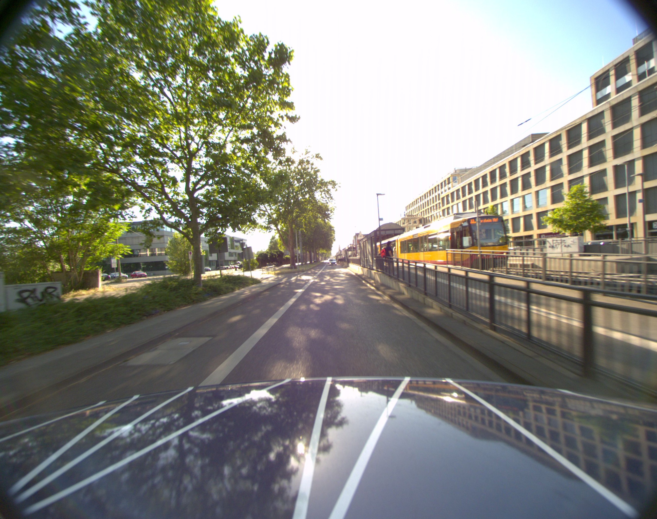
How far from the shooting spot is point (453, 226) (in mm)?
13919

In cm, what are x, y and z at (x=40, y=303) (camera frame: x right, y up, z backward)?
(-774, -110, -618)

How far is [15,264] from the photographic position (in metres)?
14.2

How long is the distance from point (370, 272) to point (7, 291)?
1469cm

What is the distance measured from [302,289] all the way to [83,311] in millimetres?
8318

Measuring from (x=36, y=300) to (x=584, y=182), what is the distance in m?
52.2

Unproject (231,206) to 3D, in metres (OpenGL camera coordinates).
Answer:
(-4.92, 2.75, -11.54)

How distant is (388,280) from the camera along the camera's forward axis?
10.6 metres

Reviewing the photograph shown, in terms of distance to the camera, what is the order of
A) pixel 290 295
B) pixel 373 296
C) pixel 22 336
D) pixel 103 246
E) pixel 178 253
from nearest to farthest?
pixel 22 336 < pixel 373 296 < pixel 290 295 < pixel 103 246 < pixel 178 253

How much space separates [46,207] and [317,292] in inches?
694

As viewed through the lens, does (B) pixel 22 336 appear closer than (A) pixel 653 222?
Yes

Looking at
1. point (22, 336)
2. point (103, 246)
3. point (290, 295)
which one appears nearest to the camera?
point (22, 336)

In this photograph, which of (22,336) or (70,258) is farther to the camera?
(70,258)

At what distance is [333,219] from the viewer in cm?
3893

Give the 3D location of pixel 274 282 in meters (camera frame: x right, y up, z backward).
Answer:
(-4.12, -1.55, -17.19)

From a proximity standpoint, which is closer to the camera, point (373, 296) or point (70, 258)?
point (373, 296)

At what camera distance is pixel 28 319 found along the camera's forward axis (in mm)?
5455

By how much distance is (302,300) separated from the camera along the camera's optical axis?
9.54 meters

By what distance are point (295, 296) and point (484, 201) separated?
193 feet

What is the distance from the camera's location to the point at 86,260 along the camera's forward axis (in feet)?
60.7

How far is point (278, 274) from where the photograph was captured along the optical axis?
1096 inches

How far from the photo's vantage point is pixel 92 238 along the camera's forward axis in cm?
1561

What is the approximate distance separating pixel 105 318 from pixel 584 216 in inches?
1575
